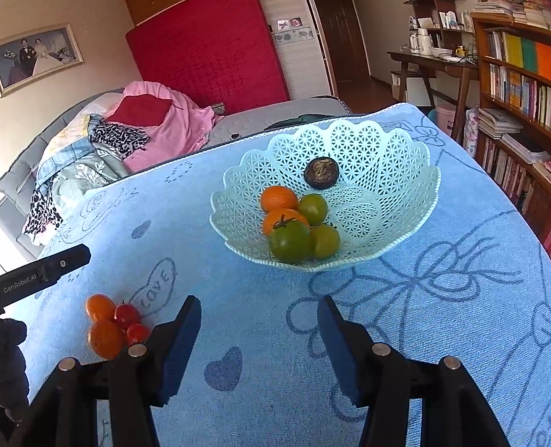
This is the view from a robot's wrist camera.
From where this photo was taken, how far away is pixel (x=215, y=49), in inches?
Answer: 95.6 in
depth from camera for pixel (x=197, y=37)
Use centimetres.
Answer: 233.5 cm
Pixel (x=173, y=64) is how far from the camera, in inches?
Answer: 100.8 in
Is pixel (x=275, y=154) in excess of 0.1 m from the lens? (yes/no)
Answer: yes
